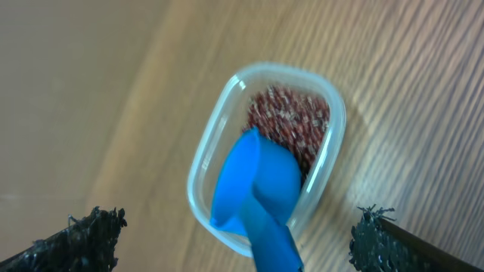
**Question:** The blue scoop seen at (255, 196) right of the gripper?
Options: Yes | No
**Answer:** Yes

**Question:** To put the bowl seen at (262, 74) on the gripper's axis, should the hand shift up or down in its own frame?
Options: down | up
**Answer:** up

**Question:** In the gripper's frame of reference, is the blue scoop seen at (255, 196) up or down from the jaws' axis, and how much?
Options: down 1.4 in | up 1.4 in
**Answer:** down 1.4 in

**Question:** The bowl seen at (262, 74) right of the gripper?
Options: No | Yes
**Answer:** Yes

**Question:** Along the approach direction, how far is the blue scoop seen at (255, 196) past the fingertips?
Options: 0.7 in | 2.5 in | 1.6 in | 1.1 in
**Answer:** 2.5 in

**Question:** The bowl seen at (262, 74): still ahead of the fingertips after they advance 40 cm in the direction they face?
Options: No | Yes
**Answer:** No

